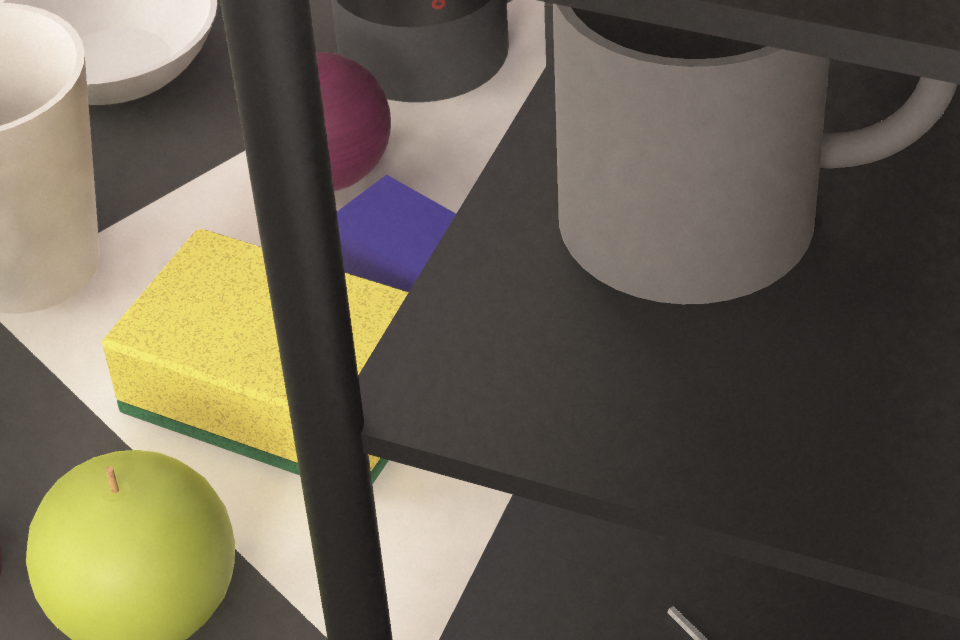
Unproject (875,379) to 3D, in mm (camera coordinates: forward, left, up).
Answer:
(522, -102, -15)

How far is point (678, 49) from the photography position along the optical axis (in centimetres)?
57.1

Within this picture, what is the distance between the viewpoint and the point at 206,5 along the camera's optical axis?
0.886 metres

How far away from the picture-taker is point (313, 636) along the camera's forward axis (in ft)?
2.208

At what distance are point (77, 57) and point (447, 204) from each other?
0.165 meters

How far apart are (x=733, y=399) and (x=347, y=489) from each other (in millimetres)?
103

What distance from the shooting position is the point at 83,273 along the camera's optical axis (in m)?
0.794

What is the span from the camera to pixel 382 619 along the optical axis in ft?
1.872

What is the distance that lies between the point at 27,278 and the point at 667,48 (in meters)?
0.311

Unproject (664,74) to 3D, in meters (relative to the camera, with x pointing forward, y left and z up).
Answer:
(0.492, -0.045, 0.060)

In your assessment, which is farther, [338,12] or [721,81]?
[338,12]

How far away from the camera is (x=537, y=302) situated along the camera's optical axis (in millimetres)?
549

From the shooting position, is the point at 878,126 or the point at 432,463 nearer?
the point at 432,463

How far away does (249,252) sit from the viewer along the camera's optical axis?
0.753 metres

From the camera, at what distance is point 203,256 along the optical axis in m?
0.752

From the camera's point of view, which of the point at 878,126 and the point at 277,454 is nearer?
the point at 878,126

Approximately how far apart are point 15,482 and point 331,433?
10.08 inches
